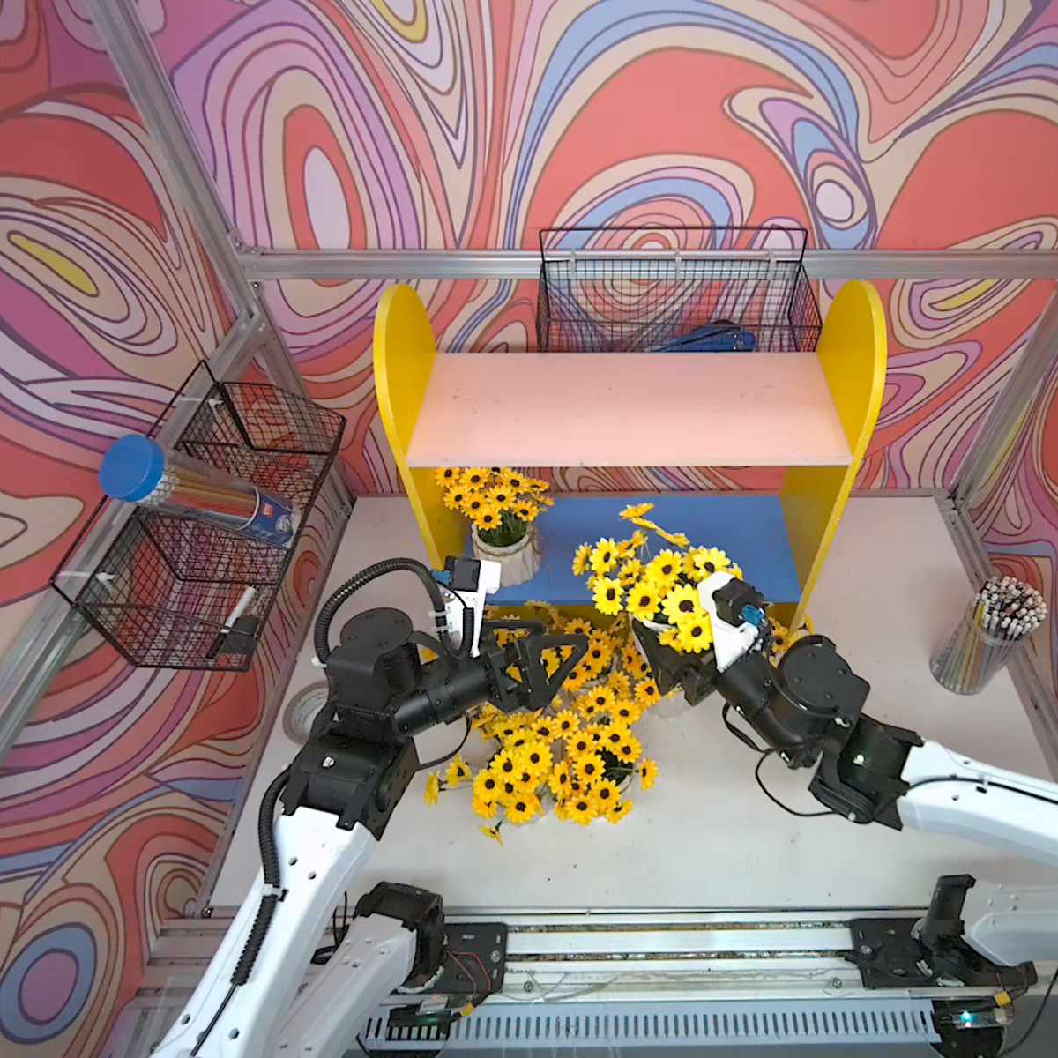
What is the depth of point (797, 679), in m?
0.527
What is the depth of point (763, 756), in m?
0.570
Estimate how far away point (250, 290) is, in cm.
91.1
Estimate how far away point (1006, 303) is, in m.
0.985
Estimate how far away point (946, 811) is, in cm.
50.7
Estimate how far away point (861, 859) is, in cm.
82.9
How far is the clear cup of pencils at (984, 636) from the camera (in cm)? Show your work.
Real span: about 20.9 cm
Edge pixels: (938, 690), (1029, 582)
Apparent span = sqrt((1029 - 938)^2 + (690 - 582)^2) = 141 px
Focal length: about 650 px
Depth = focal length * real span / apparent span = 650 * 20.9 / 141 = 96.3 cm
